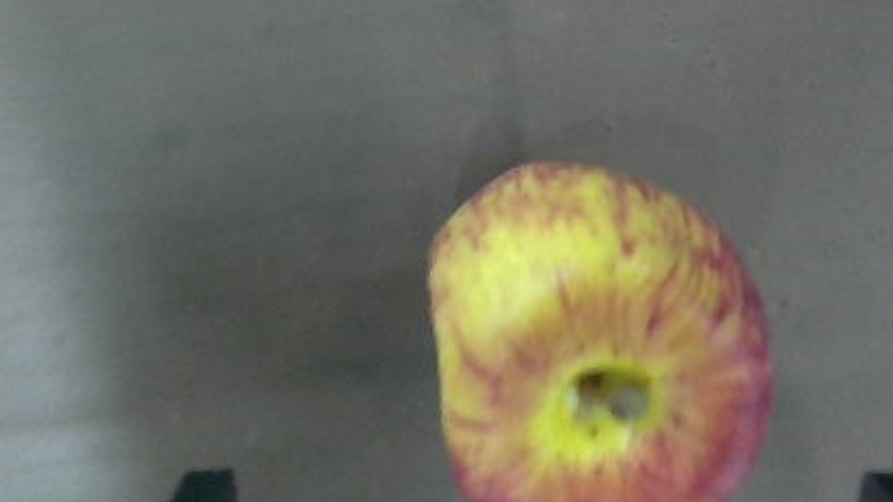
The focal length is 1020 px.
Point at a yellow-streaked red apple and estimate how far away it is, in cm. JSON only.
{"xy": [599, 321], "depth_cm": 16.3}
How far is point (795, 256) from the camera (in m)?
0.228
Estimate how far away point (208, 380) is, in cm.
23.4
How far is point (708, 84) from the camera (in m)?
0.221
